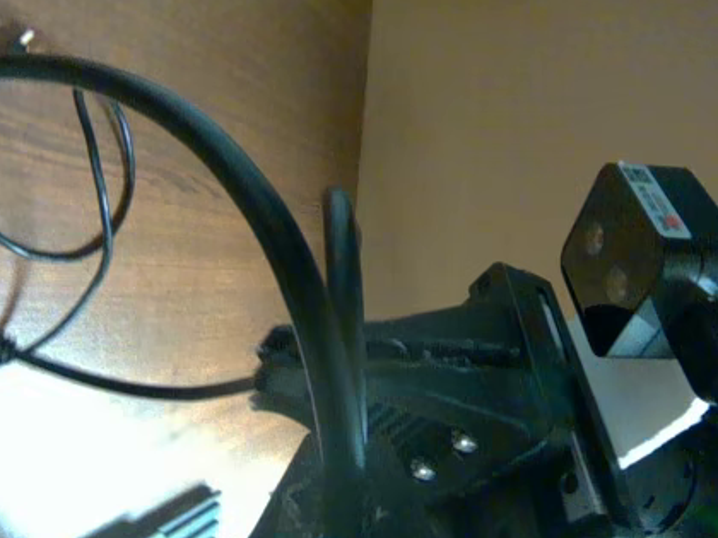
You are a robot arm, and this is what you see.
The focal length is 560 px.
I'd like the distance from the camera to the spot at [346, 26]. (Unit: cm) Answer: Around 82.4 centimeters.
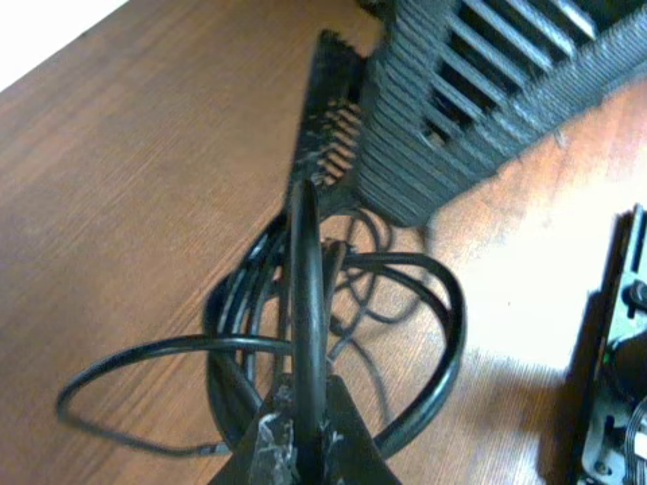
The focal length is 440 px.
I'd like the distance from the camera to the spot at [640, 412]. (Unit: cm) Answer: Around 34.1 centimeters.
